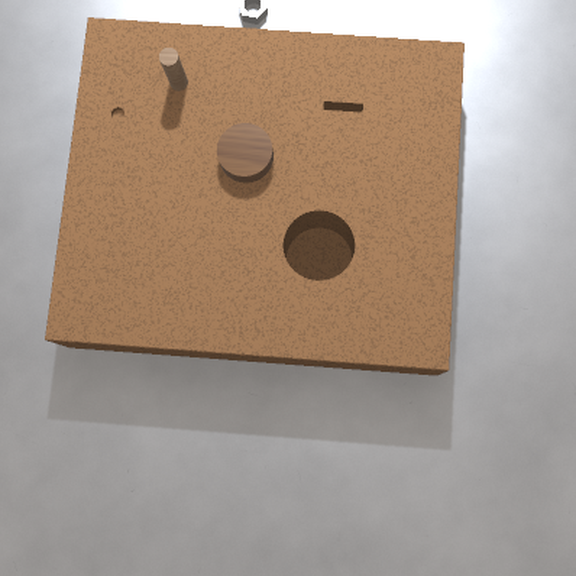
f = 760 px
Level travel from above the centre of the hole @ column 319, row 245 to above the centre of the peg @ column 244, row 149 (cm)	6.3
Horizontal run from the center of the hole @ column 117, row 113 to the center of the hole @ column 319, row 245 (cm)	13.2
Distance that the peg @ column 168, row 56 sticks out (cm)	3.0
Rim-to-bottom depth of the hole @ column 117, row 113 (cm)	0.3
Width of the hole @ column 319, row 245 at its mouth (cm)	3.8
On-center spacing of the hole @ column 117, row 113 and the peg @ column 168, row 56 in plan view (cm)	3.8
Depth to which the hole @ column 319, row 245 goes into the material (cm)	3.6
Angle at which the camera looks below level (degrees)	79
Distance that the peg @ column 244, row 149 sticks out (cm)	1.1
